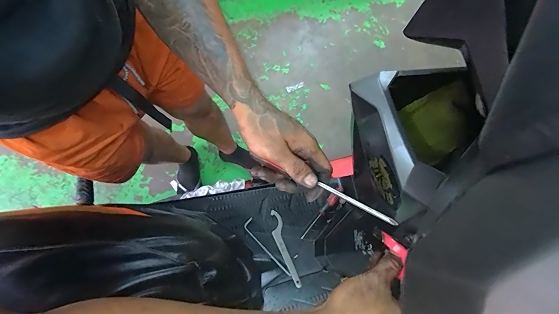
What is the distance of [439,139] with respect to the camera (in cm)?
38.9

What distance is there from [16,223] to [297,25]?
1463mm

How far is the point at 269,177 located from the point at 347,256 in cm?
35.2

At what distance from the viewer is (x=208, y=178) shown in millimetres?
1233

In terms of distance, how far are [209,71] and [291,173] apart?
6.17 inches

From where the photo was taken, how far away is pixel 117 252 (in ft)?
1.014

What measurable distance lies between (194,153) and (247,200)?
0.582 meters

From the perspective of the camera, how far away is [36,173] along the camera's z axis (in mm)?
1217

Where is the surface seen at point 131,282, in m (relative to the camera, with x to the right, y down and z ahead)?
(-0.142, 0.121, 0.281)

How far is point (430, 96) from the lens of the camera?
378 millimetres

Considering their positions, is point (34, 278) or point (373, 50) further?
point (373, 50)

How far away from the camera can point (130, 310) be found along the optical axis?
0.230 m

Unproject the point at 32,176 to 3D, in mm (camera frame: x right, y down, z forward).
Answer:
(-1019, 81, 1210)

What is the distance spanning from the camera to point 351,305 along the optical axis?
0.278m

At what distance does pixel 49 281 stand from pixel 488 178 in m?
0.361

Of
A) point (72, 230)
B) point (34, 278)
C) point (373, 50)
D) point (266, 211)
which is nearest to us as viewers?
point (34, 278)

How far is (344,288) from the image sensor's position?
0.293 m

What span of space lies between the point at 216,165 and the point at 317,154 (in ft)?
3.197

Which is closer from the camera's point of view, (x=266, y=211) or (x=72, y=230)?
(x=72, y=230)

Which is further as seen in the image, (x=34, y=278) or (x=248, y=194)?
(x=248, y=194)

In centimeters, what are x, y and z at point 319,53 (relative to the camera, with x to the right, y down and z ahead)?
(20.2, -52.2, 147.3)

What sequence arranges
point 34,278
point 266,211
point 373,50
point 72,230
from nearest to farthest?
1. point 34,278
2. point 72,230
3. point 266,211
4. point 373,50

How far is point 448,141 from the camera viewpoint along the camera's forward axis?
38.8 centimetres
